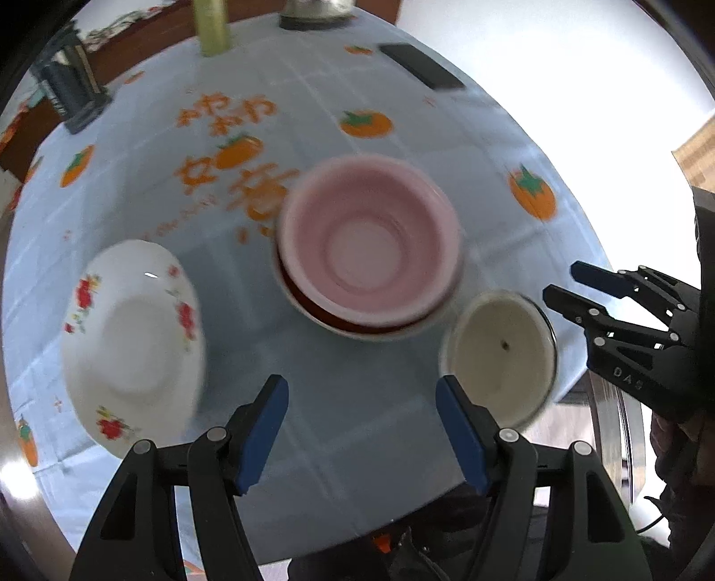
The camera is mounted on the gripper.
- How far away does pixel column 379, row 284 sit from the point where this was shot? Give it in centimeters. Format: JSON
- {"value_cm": 21.1}
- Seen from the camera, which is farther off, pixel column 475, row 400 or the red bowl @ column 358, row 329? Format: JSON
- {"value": "pixel column 475, row 400"}
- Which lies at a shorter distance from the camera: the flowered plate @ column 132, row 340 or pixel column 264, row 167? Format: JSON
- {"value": "flowered plate @ column 132, row 340"}
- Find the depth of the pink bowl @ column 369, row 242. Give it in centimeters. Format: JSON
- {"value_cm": 21.6}
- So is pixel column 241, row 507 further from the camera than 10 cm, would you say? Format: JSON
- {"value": true}
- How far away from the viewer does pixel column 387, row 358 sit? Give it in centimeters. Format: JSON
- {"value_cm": 21.5}
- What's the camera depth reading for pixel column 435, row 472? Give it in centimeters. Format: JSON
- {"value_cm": 20.0}
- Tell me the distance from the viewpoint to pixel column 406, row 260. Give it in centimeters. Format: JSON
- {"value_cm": 20.8}
